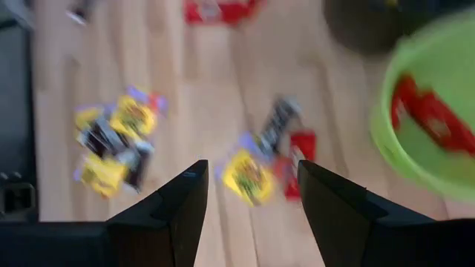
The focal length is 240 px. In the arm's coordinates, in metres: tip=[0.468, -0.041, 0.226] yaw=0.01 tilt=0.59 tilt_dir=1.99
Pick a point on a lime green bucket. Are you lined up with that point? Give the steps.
Lime green bucket: at (407, 157)
Spot straight below the gripper: (287, 174)
Error right in the image: about 0.101 m
Error up in the image: about 0.013 m
Image right, in the arm's axes = (cos(yaw), sin(yaw)) = (cos(0.01), sin(0.01)) = (1.000, 0.010)
Image up, in the arm's axes = (-sin(yaw), cos(yaw)) = (-0.010, 1.000)
Move = error right * image right + error up * image up = 0.101 * (1.000, 0.010) + 0.013 * (-0.010, 1.000) = (0.101, 0.014) m
New position = tip + move = (0.468, -0.041) + (0.101, 0.014) = (0.569, -0.027) m
Distance to move = sqrt(0.101^2 + 0.014^2) = 0.102 m
Lined up (within 0.02 m)? 0.102 >= 0.02, so no
